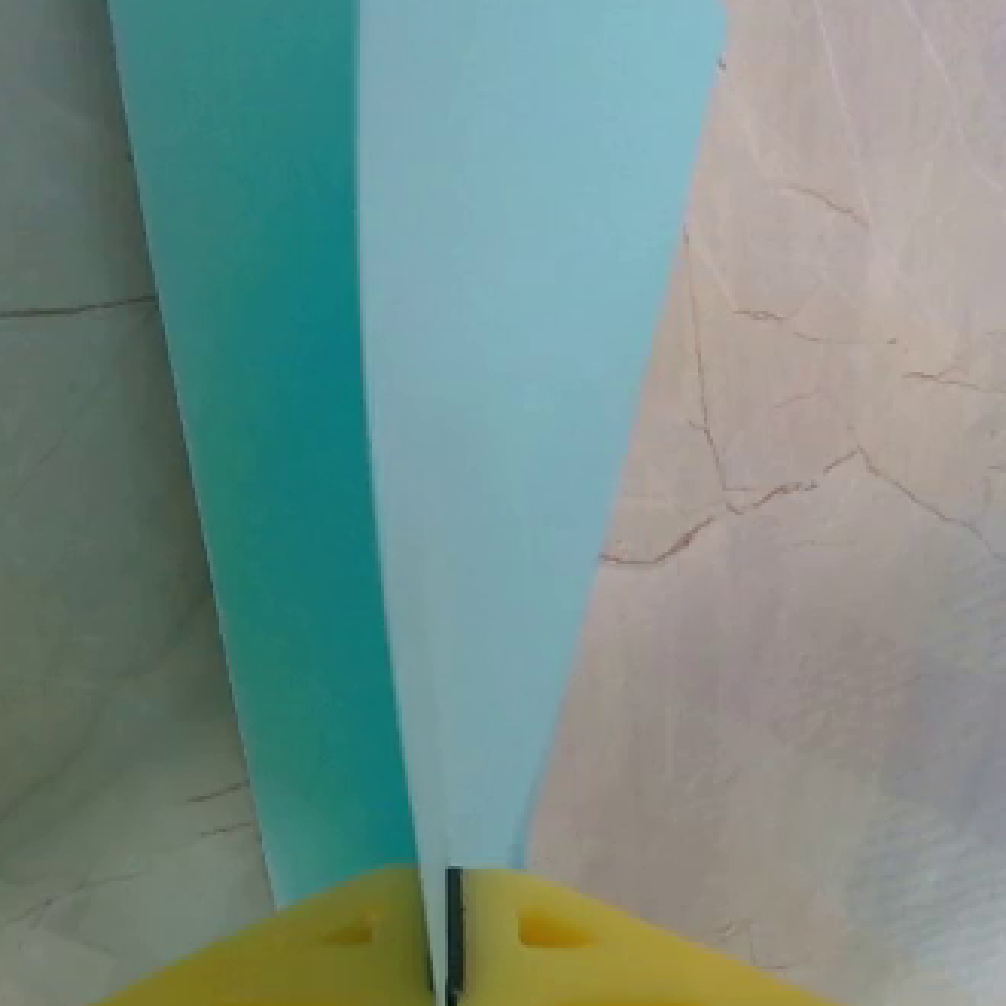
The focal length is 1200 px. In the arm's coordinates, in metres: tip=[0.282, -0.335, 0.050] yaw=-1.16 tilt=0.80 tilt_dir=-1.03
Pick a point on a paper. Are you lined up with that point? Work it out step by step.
Paper: pixel (519, 297)
Where the gripper would land if lowered vertically: (214, 776)
Error right in the image ≈ 0.038 m
Error up in the image ≈ 0.040 m
Image right, in the arm's axes = (cos(yaw), sin(yaw)) = (cos(-1.16), sin(-1.16)) = (0.399, -0.917)
Image up, in the arm's axes = (-sin(yaw), cos(yaw)) = (0.917, 0.399)
Move = error right × image right + error up × image up = 0.038 × (0.399, -0.917) + 0.040 × (0.917, 0.399) = (0.052, -0.019) m
New position = tip + move = (0.282, -0.335) + (0.052, -0.019) = (0.334, -0.354) m
Length of the move = √(0.052² + (-0.019)²) = 0.055 m
Lined up (within 0.02 m)? 0.055 ≥ 0.02, so no
